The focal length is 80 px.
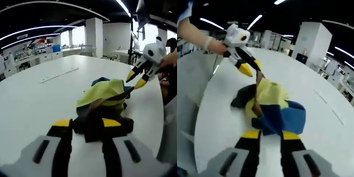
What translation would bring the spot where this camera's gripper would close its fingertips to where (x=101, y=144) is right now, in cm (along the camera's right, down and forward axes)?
(3.7, 7.8, 1.5)

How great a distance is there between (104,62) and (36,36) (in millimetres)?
7304

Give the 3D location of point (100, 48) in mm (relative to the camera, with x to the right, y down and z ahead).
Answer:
(752, -2442, 4292)

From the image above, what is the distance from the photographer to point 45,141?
55 millimetres

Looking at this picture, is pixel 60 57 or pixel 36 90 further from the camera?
pixel 60 57

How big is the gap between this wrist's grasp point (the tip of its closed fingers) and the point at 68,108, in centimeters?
12.7

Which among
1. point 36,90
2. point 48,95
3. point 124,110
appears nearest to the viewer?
point 124,110

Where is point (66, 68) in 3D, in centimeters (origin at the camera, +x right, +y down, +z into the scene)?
(-16.6, -15.2, 57.3)

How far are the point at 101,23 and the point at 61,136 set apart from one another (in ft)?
17.61

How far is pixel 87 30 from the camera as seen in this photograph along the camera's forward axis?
146.47 inches

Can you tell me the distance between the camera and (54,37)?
5874 mm

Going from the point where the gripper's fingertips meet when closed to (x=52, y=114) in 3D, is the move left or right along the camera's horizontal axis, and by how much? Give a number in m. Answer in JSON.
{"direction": "left", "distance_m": 0.101}

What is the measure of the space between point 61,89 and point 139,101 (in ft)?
1.07

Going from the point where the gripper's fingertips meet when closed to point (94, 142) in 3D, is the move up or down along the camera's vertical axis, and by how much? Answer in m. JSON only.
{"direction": "down", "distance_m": 0.075}

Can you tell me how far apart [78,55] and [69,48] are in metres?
2.62

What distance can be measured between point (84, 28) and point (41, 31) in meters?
3.53

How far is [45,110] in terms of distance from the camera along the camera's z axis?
224 millimetres

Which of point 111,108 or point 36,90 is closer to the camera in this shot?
point 111,108

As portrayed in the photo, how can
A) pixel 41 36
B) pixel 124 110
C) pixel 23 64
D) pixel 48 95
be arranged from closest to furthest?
pixel 124 110, pixel 48 95, pixel 23 64, pixel 41 36

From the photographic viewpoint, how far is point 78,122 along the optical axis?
0.17 m

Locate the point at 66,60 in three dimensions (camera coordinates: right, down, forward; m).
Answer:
(-0.266, -0.338, 0.864)

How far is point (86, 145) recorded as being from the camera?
0.14m

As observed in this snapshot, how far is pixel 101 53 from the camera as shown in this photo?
4.56m

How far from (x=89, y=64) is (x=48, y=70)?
0.36 metres

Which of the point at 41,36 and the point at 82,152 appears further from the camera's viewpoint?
the point at 41,36

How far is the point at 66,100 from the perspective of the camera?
27.2 centimetres

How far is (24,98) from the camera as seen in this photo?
269 mm
